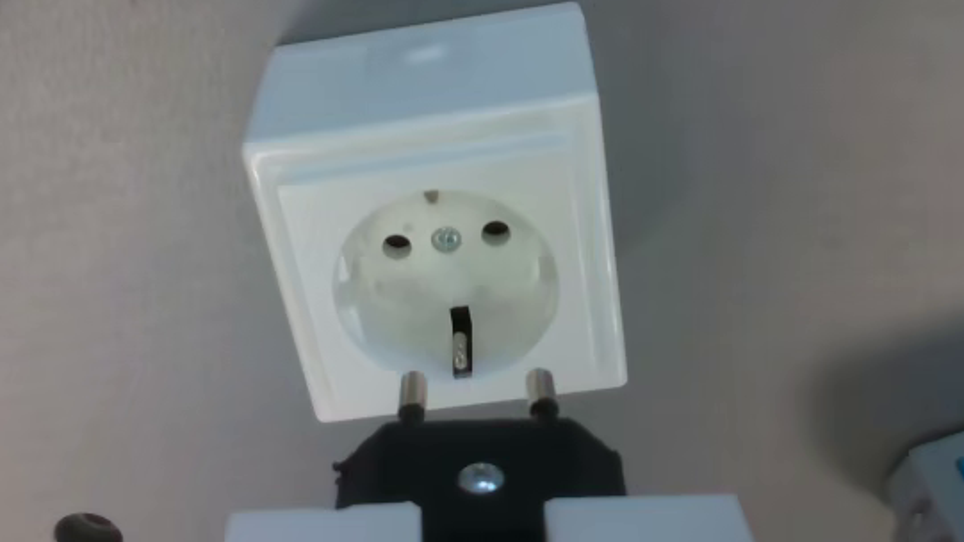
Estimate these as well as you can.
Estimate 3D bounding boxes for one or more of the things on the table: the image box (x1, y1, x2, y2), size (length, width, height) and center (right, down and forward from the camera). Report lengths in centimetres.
white power socket: [244, 4, 625, 421]; [6.0, 5.9, 5.1]; [-0.7, -1.3, 20.9] cm

